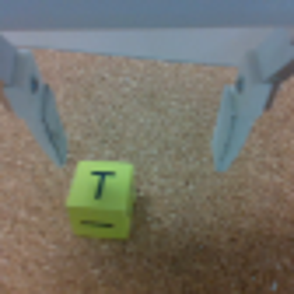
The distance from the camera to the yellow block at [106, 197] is 21 centimetres.
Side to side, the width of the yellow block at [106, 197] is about 4 centimetres.
